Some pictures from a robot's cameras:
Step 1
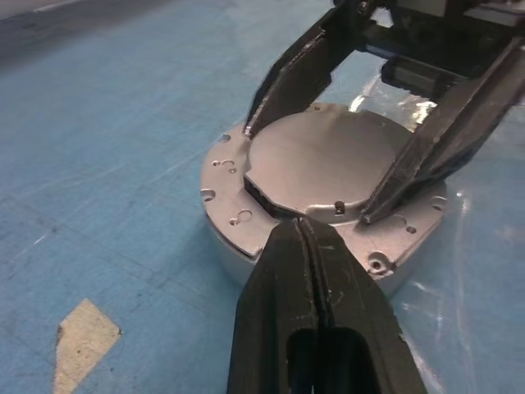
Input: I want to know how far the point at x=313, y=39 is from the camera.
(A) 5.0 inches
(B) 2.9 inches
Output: (A)
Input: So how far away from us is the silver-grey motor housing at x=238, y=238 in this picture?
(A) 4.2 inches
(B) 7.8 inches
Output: (A)
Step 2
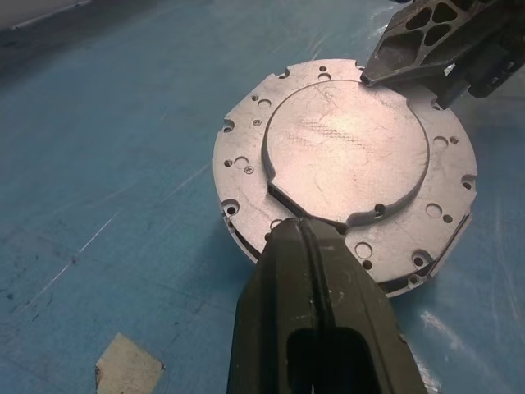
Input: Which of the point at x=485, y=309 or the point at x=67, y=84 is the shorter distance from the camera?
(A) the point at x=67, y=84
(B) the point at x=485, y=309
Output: (B)
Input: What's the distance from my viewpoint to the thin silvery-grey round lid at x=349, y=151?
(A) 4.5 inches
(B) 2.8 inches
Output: (A)
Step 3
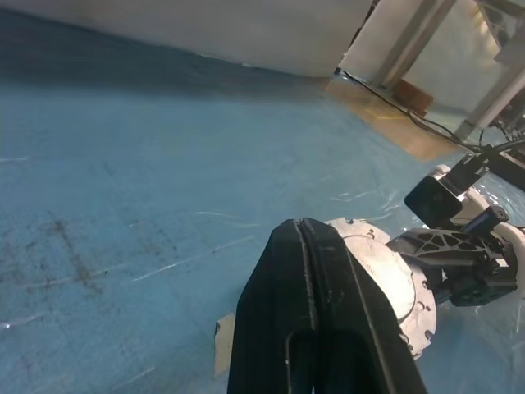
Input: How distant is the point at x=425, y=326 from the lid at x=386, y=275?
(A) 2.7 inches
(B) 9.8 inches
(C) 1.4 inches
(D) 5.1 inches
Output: (C)
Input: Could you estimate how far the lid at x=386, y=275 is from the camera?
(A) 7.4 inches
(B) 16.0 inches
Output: (A)
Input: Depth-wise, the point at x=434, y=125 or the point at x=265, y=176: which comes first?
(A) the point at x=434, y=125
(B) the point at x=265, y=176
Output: (B)
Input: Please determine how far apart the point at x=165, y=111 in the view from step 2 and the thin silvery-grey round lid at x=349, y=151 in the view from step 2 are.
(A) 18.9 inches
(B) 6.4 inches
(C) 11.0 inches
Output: (B)
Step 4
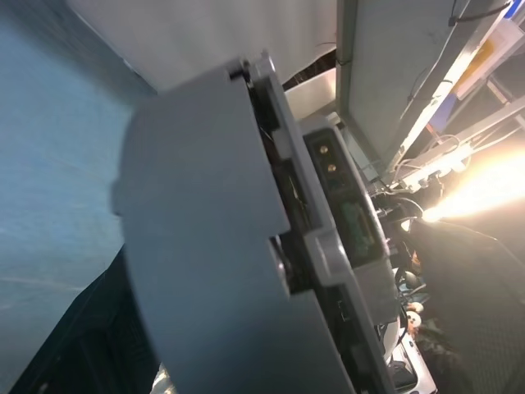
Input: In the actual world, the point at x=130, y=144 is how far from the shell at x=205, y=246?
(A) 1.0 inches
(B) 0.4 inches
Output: (A)
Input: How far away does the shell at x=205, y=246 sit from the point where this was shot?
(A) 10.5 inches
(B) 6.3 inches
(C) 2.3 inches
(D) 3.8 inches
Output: (C)
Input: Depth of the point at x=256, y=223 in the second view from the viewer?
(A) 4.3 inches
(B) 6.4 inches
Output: (A)
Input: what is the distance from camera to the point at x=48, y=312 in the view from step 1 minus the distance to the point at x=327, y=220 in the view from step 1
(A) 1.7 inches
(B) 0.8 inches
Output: (B)
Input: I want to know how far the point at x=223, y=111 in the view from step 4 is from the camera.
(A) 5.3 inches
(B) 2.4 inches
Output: (B)
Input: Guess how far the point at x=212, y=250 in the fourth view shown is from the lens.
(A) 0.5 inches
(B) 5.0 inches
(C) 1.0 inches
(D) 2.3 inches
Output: (D)
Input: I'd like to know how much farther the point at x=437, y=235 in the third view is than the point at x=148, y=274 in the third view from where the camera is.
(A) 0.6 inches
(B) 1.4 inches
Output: (B)
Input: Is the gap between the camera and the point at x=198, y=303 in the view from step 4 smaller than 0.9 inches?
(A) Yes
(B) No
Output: (B)
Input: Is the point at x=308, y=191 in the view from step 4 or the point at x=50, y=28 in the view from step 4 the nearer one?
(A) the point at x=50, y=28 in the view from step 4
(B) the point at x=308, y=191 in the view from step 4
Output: (B)
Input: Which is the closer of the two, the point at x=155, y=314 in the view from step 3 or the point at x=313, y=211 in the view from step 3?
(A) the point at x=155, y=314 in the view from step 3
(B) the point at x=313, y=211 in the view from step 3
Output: (A)
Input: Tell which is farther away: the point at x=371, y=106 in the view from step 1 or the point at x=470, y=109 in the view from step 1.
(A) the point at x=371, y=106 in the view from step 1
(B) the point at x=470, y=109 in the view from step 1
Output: (A)
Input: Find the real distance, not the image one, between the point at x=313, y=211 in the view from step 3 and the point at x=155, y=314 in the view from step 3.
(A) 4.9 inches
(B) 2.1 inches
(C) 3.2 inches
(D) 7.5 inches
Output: (D)
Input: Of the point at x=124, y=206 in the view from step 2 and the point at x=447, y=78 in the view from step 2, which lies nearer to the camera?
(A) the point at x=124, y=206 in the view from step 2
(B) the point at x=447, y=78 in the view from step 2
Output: (B)
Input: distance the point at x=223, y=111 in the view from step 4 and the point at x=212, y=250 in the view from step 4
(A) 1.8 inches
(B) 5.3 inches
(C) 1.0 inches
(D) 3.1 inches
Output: (C)
